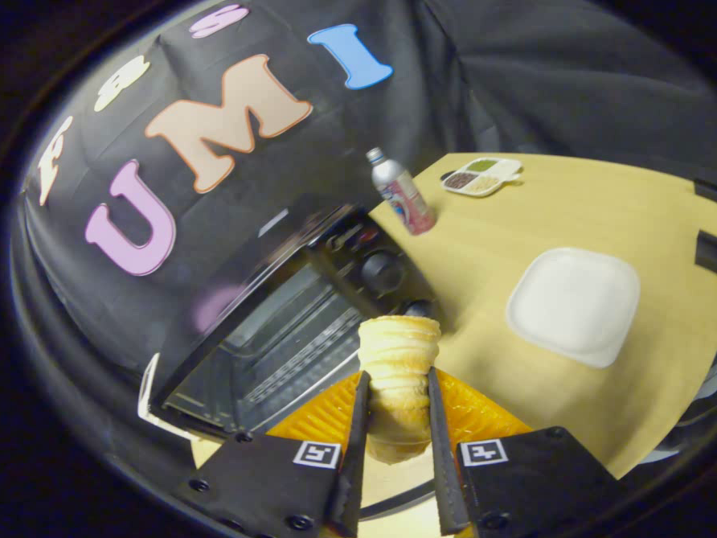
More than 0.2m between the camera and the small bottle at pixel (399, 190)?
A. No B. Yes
B.
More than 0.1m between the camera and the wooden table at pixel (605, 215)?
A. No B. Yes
B.
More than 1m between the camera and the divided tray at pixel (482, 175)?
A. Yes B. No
B.
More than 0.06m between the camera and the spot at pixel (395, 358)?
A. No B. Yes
B.
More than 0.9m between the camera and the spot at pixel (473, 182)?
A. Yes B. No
B.
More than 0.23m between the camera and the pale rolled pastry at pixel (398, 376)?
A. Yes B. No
B.
